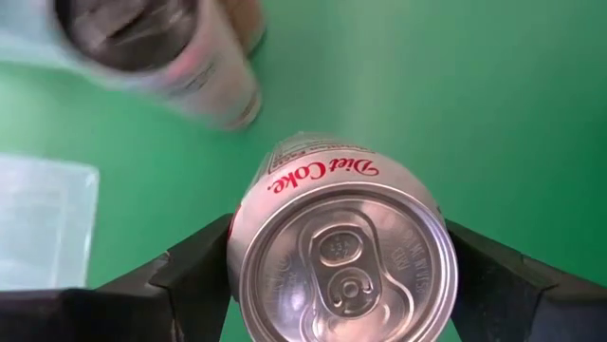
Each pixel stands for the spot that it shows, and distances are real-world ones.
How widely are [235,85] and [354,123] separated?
112 mm

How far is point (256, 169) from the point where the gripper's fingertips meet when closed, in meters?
0.155

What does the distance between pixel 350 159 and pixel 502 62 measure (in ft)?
0.817

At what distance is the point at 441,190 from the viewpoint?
0.835ft

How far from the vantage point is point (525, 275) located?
0.210 ft

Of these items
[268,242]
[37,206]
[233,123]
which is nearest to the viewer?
[268,242]

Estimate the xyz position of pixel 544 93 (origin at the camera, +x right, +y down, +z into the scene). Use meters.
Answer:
(0.200, -0.067, 0.254)

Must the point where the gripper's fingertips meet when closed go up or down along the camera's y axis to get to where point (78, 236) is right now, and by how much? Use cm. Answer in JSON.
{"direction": "down", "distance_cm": 3.2}

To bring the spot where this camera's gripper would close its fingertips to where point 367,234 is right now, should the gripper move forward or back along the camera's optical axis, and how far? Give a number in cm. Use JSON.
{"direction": "back", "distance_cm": 3.3}

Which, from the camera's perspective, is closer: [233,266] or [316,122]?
[233,266]

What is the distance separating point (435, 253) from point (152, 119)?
0.246 m

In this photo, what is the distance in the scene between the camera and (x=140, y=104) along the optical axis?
0.253 m

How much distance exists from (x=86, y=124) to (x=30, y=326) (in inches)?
10.65

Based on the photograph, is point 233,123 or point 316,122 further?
point 316,122

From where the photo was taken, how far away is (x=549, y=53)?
0.254 metres

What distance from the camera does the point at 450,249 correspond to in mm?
77

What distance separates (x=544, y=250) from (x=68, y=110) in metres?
0.415

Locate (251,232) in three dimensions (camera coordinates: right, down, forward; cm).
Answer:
(-1.3, 1.4, 7.5)

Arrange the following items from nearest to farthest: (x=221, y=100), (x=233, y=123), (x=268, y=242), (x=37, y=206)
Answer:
(x=268, y=242) → (x=221, y=100) → (x=233, y=123) → (x=37, y=206)

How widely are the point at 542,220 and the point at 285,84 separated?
24.4 centimetres

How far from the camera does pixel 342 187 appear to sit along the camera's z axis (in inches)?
2.86

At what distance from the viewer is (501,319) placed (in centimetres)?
7.0

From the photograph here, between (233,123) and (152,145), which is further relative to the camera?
(152,145)

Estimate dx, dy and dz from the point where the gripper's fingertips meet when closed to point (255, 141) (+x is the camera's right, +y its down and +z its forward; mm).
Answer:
(-52, -46, 144)

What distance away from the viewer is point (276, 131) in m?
0.253

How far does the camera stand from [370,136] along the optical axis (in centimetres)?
25.4

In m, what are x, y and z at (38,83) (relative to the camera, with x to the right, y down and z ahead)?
(-0.222, -0.075, 0.252)
